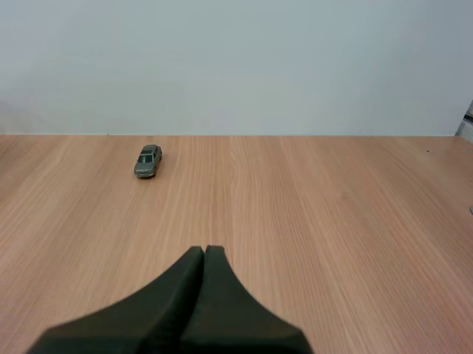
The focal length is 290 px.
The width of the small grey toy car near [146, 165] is 2.8 cm.
